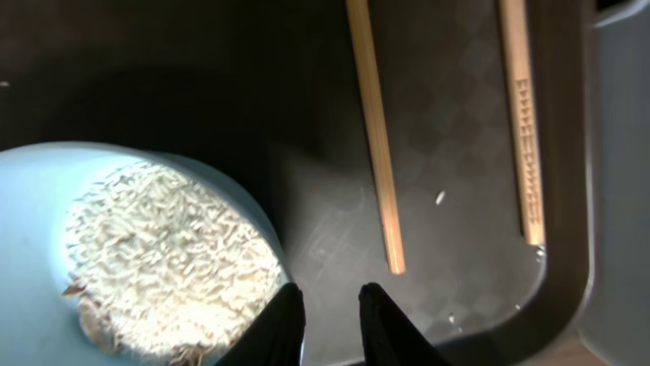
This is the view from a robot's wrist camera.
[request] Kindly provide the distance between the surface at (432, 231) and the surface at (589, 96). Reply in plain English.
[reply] About 79 millimetres.
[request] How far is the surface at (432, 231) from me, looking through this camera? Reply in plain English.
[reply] I'd estimate 147 millimetres.
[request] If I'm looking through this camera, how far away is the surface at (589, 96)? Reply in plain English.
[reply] Estimated at 123 millimetres.
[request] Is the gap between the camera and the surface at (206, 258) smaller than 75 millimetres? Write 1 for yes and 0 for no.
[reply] 0
